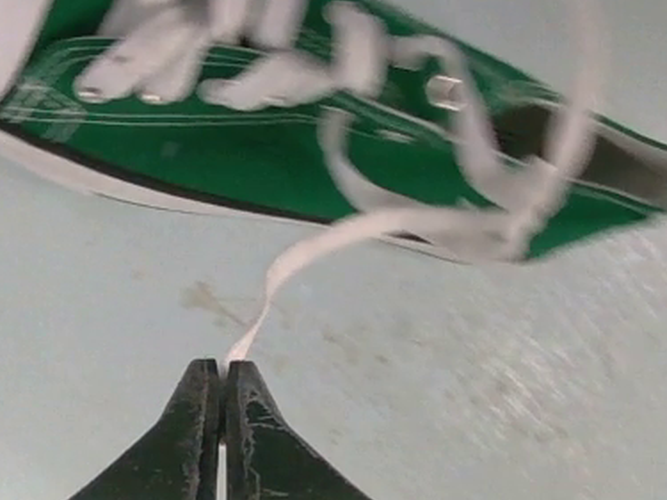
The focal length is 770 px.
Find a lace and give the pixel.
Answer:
(349, 226)

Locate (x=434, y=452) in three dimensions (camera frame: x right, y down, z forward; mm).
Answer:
(41, 83, 318)

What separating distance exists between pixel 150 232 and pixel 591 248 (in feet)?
0.624

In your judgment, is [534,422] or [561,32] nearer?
[561,32]

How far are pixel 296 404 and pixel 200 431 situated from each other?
0.620 feet

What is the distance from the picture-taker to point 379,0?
277 millimetres

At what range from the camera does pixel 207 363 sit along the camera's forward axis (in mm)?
137

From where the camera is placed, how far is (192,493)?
8.0cm

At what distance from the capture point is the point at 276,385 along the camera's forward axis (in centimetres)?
28.1

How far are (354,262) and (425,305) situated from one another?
3.7 centimetres

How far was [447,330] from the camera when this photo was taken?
12.29 inches

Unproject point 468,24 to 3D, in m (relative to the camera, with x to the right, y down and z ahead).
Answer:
(0.049, -0.084, 0.297)

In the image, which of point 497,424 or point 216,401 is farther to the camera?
point 497,424

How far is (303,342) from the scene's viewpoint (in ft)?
0.932

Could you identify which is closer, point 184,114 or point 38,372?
point 184,114

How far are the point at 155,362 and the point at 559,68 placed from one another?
0.195m

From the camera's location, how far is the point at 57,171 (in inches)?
9.26

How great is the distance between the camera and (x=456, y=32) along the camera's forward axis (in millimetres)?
295
